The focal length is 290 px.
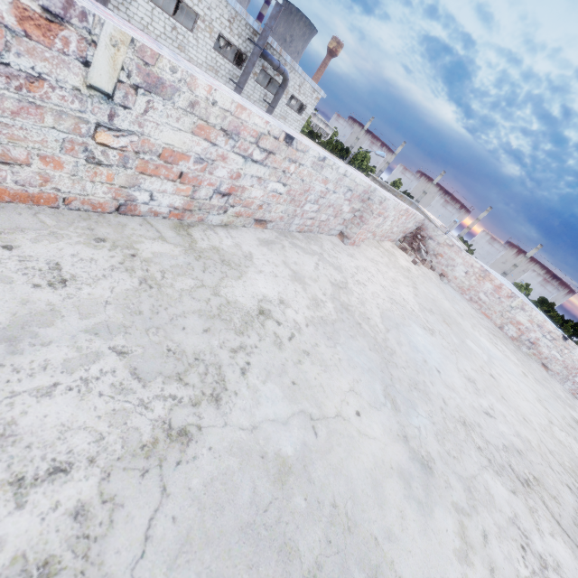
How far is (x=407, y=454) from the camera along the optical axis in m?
1.58

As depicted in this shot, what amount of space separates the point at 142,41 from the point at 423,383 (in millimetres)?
2679

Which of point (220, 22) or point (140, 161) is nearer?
point (140, 161)

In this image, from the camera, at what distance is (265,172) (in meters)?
2.10

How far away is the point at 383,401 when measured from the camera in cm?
181

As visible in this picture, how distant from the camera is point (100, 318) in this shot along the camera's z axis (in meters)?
1.09

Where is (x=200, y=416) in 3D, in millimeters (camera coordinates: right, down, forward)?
(-320, 464, 1049)

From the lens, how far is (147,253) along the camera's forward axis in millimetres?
1505

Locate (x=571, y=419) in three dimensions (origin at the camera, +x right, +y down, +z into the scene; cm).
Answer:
(444, 205, 454)

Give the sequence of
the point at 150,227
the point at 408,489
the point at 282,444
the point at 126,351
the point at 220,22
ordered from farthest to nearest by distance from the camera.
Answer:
1. the point at 220,22
2. the point at 150,227
3. the point at 408,489
4. the point at 282,444
5. the point at 126,351

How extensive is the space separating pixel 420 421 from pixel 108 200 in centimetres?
227

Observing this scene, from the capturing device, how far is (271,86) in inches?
1253

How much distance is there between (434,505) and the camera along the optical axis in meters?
1.43

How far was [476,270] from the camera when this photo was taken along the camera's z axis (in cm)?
699

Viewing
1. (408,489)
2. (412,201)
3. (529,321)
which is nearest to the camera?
(408,489)

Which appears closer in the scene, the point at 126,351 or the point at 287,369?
the point at 126,351

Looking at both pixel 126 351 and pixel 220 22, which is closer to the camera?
pixel 126 351

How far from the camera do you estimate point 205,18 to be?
1800 centimetres

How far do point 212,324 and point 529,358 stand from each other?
7.79 m

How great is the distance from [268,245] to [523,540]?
2497mm

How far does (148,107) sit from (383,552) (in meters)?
2.06

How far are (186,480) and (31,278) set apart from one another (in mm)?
892

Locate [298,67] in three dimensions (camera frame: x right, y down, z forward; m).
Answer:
(0.81, -18.90, 24.64)
